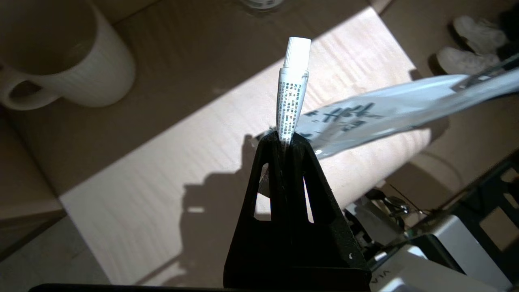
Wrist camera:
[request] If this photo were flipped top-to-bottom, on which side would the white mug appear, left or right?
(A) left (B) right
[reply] A
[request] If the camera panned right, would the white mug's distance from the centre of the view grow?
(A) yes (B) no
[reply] A
